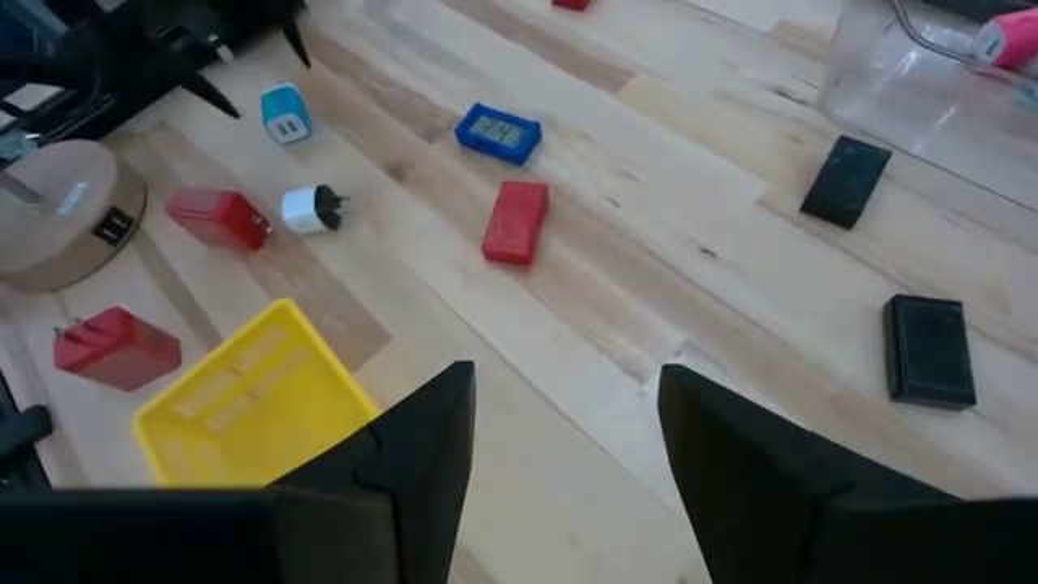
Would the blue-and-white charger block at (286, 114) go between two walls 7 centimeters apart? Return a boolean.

true

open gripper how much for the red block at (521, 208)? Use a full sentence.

In reality, the red block at (521, 208) is 3.6 centimeters wide.

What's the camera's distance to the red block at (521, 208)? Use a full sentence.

In camera coordinates, the red block at (521, 208) has a depth of 38.1 centimeters.

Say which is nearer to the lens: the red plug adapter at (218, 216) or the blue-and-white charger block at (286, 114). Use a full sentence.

Checking the red plug adapter at (218, 216) against the blue-and-white charger block at (286, 114), the one with less depth is the red plug adapter.

